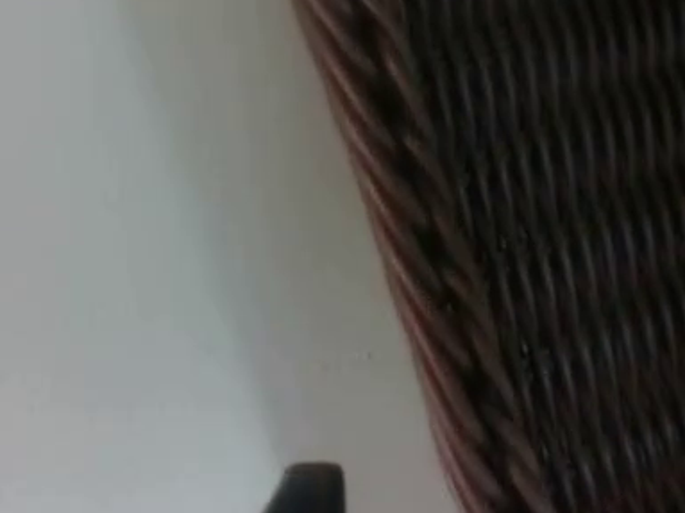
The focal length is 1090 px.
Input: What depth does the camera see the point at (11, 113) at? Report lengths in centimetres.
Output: 24
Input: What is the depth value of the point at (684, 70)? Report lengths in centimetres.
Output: 27
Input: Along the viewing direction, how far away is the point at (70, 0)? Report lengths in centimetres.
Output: 24
